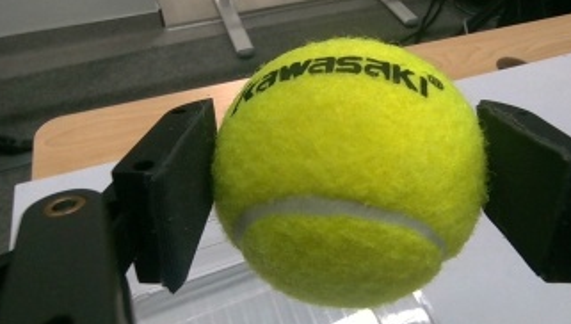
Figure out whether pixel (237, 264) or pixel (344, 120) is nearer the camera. pixel (344, 120)
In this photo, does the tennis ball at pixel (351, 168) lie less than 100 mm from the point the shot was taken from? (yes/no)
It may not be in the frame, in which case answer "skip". yes
